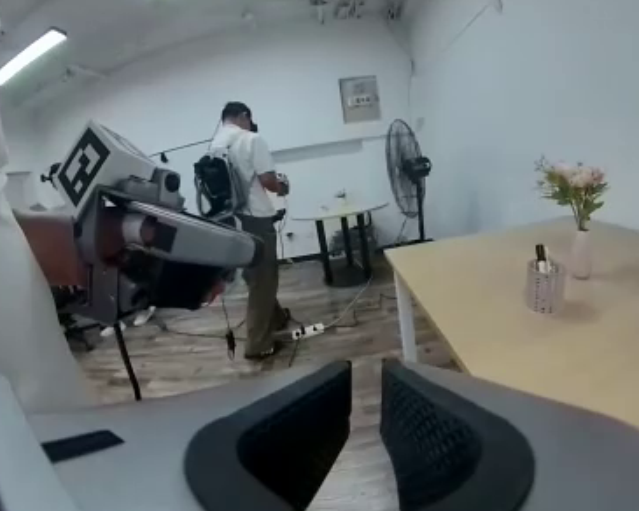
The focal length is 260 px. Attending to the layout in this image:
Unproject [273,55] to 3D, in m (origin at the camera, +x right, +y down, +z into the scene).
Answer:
(-0.655, -2.465, 2.794)

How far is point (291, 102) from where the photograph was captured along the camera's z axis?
9.739 feet

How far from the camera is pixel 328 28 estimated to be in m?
2.683

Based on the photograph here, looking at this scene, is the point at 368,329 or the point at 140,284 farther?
the point at 368,329

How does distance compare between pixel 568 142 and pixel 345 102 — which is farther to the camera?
pixel 345 102

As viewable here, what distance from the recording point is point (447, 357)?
1359 mm

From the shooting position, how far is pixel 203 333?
7.385 ft

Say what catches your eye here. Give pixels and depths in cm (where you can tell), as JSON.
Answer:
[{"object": "holder", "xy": [541, 287], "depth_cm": 42.2}, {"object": "person", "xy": [245, 221]}]

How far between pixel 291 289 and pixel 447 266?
85.91 inches

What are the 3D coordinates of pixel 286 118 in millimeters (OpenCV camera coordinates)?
(-451, -1676, 3026)

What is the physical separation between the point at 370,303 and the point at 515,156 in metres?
1.596

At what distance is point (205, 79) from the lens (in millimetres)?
2876

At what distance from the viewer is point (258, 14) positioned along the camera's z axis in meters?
2.475

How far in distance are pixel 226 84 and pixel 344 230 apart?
2.347 metres

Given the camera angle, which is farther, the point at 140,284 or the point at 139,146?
the point at 139,146

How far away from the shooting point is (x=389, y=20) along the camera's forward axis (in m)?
2.603

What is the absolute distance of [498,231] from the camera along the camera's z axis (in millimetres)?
979

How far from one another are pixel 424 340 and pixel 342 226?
1.728 m
